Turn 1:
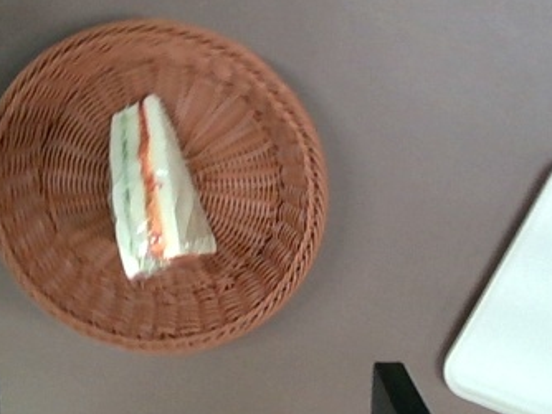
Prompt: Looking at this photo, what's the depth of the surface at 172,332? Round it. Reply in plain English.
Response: Its depth is about 59 centimetres.

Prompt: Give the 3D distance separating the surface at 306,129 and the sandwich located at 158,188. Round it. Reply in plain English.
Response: Somewhere around 13 centimetres.

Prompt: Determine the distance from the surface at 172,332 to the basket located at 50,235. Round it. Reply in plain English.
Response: Roughly 14 centimetres.

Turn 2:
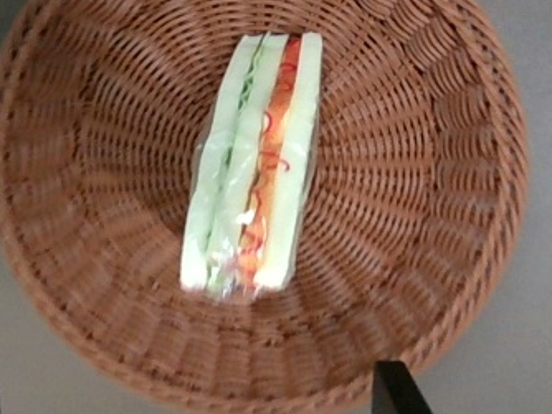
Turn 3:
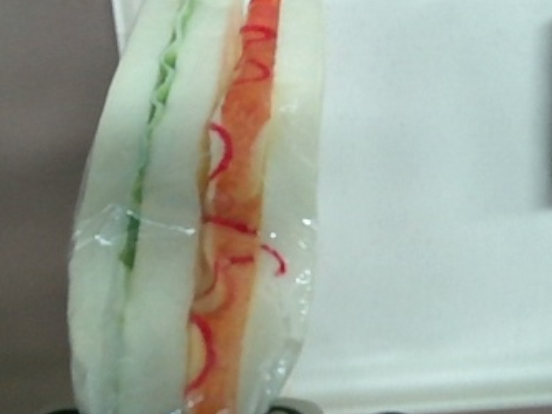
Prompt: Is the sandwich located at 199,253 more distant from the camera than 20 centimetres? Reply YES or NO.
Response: NO

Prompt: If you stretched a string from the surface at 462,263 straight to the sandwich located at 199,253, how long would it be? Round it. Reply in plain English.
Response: ~19 centimetres

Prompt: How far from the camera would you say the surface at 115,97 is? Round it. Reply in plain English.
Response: Looks like 13 centimetres.

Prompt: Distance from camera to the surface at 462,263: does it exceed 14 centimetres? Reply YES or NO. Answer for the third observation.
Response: YES

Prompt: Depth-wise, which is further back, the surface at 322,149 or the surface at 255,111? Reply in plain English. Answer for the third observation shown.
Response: Farther: the surface at 322,149

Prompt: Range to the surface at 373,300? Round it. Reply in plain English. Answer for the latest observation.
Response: It's 28 centimetres away.

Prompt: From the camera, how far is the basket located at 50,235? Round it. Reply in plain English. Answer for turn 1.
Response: That's 58 centimetres.

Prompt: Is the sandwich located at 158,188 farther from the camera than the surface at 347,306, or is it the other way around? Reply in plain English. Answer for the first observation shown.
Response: Probably the surface at 347,306.

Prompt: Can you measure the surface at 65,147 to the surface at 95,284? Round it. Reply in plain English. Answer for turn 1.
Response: It comes to 13 centimetres.

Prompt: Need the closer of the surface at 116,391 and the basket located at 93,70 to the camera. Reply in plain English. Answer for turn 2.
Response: The basket located at 93,70 is closer to the camera.

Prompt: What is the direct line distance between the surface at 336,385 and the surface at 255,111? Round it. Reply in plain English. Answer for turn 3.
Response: Around 20 centimetres.

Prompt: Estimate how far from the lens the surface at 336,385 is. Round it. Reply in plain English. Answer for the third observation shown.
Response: Maybe 30 centimetres.

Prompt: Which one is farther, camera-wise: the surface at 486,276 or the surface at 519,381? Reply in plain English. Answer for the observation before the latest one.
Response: Probably the surface at 519,381.

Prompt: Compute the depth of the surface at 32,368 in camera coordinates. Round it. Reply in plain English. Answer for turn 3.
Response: Roughly 30 centimetres.

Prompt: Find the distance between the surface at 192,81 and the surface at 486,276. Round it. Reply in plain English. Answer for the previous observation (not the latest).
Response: Somewhere around 20 centimetres.

